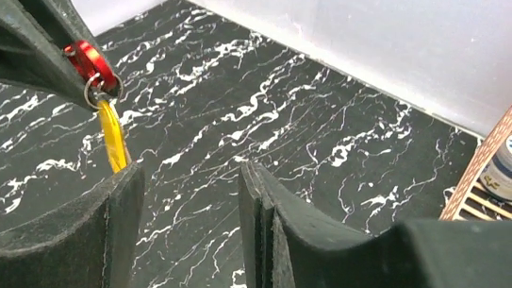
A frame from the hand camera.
How far to the side of the end effector does the small yellow key seen at (119, 156) lie? Roughly is fine. Say it as you would aloud.
left by four centimetres

Give me the range from the camera to the small yellow key seen at (119, 156). Roughly is fine. Say it as you would aloud.
eighteen centimetres

